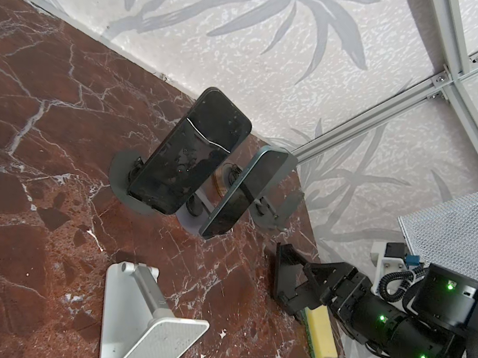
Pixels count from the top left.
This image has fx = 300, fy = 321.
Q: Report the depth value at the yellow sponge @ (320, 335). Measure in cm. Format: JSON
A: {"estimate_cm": 58}
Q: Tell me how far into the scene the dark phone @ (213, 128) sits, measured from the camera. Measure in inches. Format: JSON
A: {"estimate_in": 13}
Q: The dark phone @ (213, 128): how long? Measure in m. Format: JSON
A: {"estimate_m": 0.14}
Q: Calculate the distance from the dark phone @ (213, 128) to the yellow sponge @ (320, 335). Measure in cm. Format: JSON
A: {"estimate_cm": 46}
